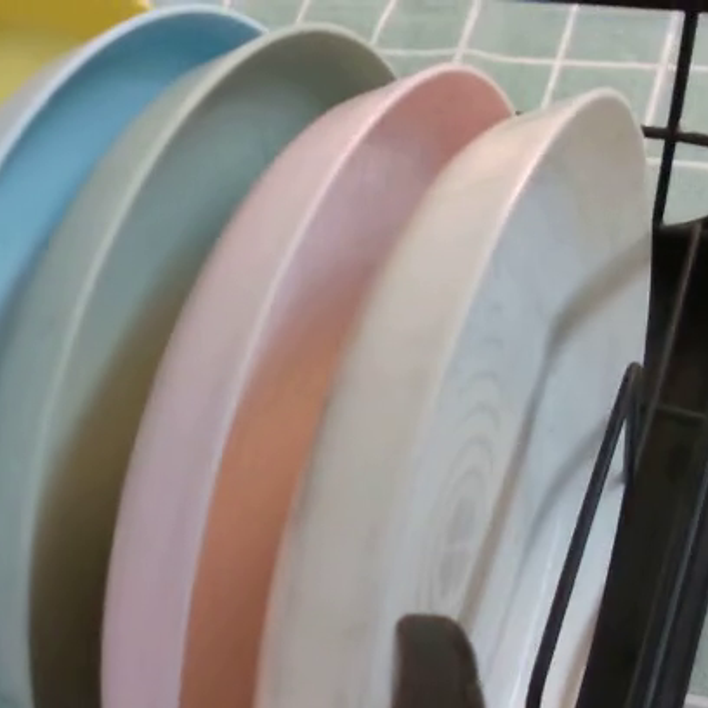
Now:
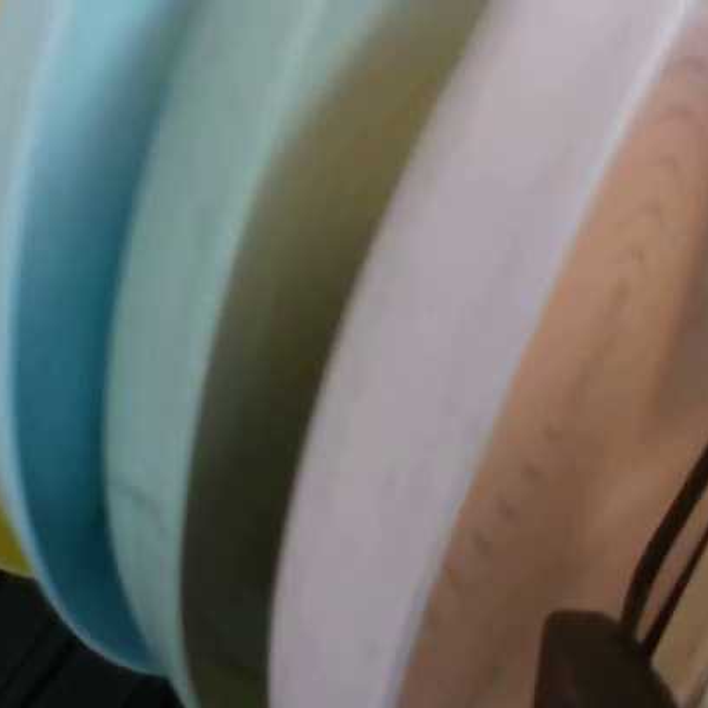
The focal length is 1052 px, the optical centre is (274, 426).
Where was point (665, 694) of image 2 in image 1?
on the gripper
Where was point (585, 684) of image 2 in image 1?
on the gripper
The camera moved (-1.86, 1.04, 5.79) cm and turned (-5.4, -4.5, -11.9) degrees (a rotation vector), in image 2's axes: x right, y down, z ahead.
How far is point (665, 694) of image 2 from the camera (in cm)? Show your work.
In image 1: it moves with the camera, so can't triangulate
Depth by eye ~ 9.4 cm
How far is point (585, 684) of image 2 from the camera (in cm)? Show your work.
In image 1: it moves with the camera, so can't triangulate
Depth by eye ~ 9.7 cm
